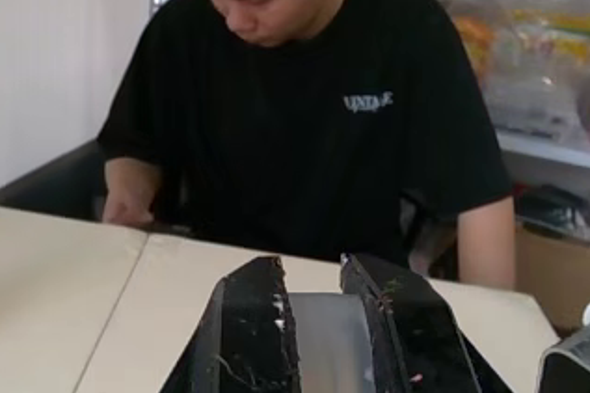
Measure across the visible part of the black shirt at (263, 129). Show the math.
Actual span ≈ 53.6 cm
Edges: (104, 152), (480, 99)
Span in the image = √((480 − 104)² + (152 − 99)²) = 380 px
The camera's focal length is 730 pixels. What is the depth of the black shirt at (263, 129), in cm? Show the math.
Depth = focal length × actual span ÷ span in the image = 730 × 53.6 ÷ 380 = 103.0 cm
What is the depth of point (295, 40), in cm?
95.1
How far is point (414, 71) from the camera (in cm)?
95.4
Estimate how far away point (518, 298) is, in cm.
73.1
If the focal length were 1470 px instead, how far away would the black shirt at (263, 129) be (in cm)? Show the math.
Depth = focal length × actual span ÷ span in the image = 1470 × 53.6 ÷ 380 = 207.3 cm
